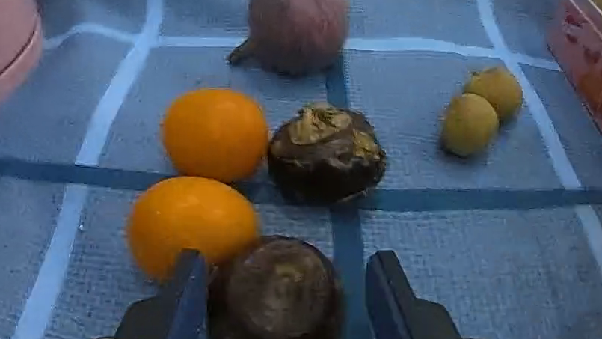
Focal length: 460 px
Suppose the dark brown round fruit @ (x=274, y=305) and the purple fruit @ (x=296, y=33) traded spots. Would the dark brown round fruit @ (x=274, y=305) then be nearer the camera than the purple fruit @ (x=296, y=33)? No.
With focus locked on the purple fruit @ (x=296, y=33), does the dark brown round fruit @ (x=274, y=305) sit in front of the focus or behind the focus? In front of the focus.
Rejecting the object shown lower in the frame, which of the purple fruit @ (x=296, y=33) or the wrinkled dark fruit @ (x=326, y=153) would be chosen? The purple fruit.
